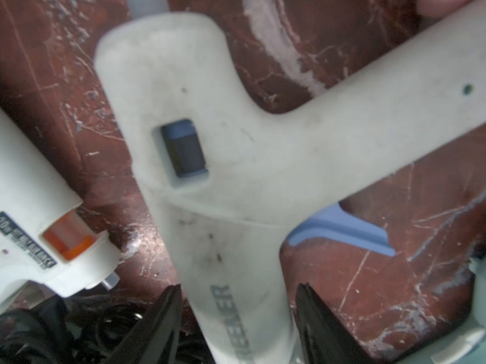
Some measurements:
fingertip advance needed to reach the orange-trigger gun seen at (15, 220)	0.006 metres
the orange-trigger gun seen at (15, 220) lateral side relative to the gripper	left
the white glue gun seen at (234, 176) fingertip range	0.063 metres
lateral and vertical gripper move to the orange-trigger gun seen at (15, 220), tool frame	0.094 metres to the left, 0.035 metres up
